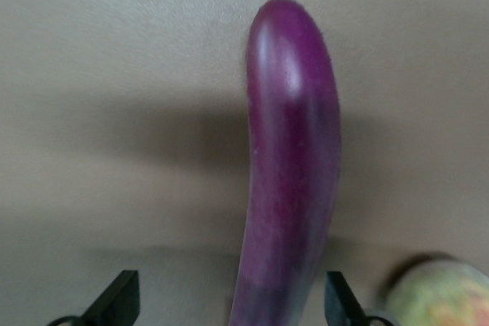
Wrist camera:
**Horizontal and vertical move so the jaws point at the eggplant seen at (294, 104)? Measure in cm. Return JSON. Positive means right and down.**
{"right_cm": 2.6, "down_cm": -8.5}

**camera to the eggplant distance pls
Measure in cm. Return JSON.**
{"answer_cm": 12.5}

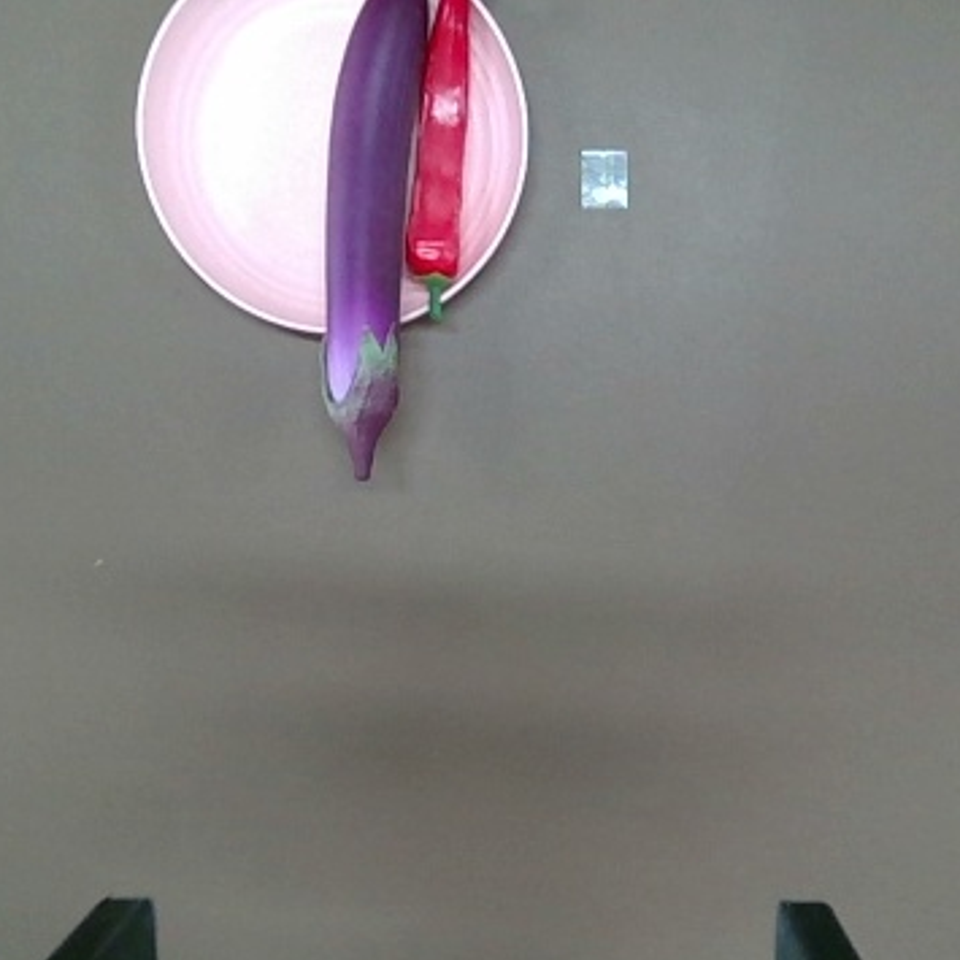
**Horizontal and vertical move so the jaws point at the eggplant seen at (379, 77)? Measure in cm. Return JSON. Count right and down as positive.**
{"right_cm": -6.4, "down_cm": -24.6}

**camera to the eggplant distance pls
Measure in cm. Return JSON.**
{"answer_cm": 49.5}

